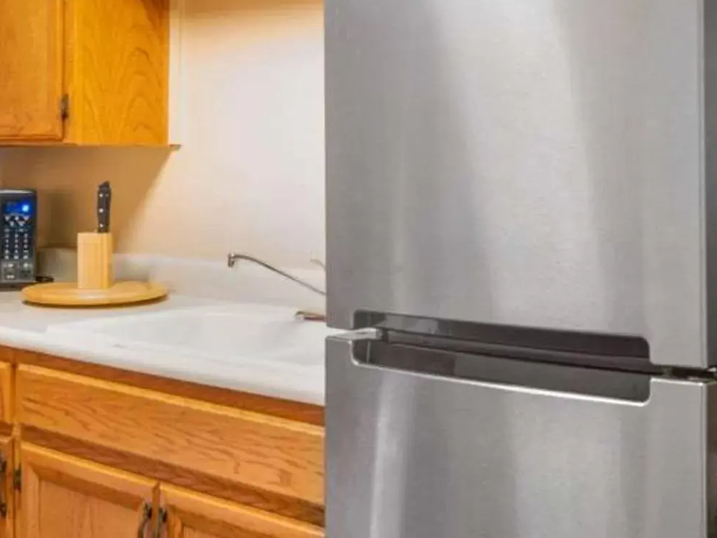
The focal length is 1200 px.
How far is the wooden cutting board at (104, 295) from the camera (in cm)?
282.0
